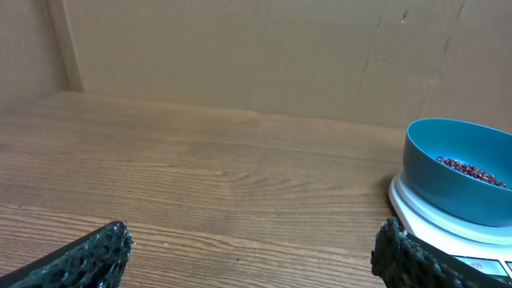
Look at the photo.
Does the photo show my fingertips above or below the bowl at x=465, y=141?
below
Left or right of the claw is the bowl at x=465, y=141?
right
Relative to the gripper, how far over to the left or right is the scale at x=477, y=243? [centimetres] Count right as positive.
24.0
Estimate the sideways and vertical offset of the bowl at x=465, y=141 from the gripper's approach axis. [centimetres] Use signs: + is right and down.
30.1, 8.7
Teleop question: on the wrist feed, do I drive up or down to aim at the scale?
down
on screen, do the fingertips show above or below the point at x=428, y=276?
above
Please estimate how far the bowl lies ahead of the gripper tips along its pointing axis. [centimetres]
26.6
